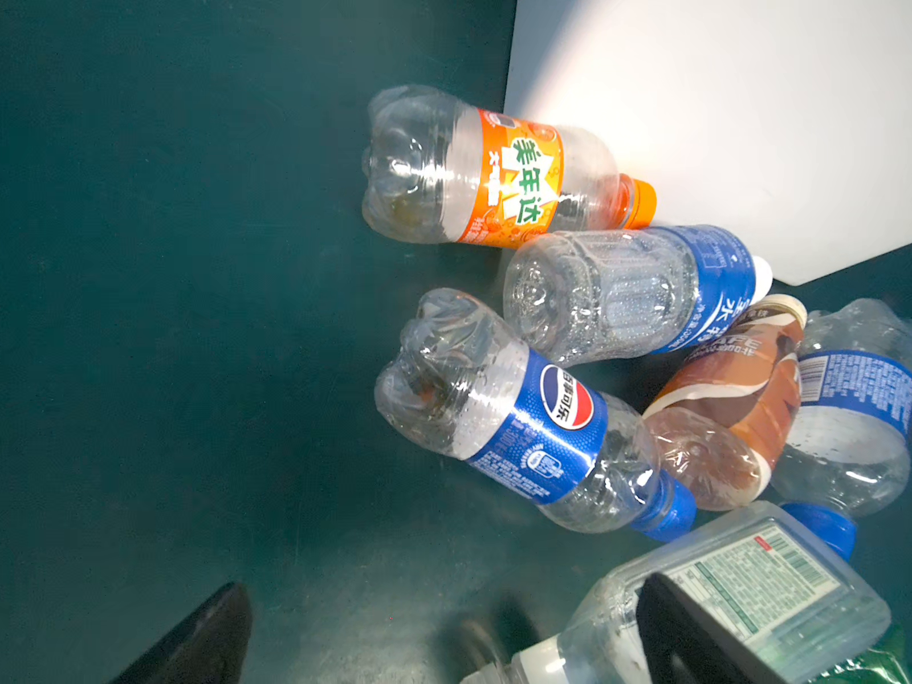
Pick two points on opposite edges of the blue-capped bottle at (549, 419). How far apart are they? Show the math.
True size ≈ 4.9 cm
Endpoints: (504, 485), (578, 380)
Size in the image = √((578 − 504)² + (485 − 380)²) = 128 px
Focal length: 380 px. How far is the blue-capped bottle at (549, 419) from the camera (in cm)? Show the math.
Depth = focal length × true size / size in the image = 380 × 4.9 / 128 = 14.5 cm
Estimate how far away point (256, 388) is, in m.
0.169
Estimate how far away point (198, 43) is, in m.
0.195
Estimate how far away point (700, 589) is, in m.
0.150
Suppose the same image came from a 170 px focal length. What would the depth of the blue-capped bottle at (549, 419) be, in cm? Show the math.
Depth = focal length × true size / size in the image = 170 × 4.9 / 128 = 6.5 cm
